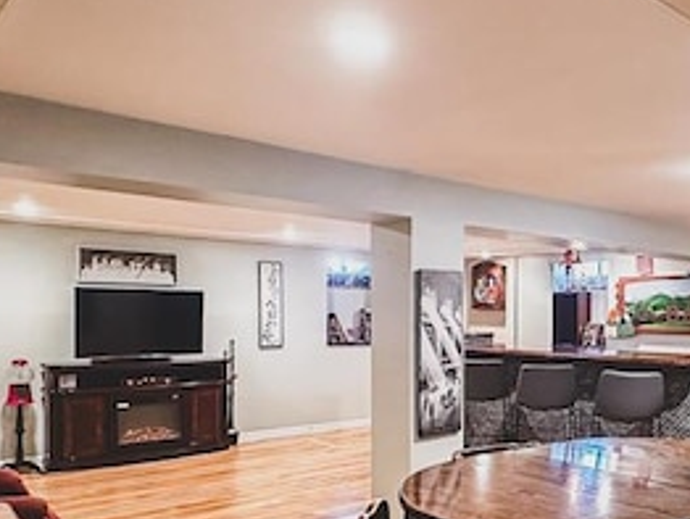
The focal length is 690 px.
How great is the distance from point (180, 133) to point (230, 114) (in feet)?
1.25

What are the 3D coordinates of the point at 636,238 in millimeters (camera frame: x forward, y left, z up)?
(5448, -2442, 182)

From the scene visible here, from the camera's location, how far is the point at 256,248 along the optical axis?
8650mm

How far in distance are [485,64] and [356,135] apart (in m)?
1.12

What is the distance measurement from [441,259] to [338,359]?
16.5 feet

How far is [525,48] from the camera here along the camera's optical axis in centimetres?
221

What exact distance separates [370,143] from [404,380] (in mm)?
1425

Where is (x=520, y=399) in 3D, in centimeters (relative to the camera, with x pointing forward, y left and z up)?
(499, -133, -106)

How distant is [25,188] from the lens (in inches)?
223

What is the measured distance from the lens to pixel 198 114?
326 cm

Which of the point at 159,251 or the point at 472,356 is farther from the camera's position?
the point at 159,251

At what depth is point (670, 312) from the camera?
24.0ft

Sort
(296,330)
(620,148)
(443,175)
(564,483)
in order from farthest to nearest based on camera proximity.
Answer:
1. (296,330)
2. (443,175)
3. (620,148)
4. (564,483)

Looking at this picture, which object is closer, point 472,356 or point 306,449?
point 472,356

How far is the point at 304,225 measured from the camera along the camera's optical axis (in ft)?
23.5

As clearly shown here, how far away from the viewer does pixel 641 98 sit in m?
2.57

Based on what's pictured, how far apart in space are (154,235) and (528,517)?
6.61 metres

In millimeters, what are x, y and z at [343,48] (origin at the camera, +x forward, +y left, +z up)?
(2350, -32, 648)

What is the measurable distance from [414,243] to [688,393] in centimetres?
231

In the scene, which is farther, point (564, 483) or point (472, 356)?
point (472, 356)

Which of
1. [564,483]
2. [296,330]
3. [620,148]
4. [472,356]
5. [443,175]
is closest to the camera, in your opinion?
[564,483]

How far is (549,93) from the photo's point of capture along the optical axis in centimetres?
261

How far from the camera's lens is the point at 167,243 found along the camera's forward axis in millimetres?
8226
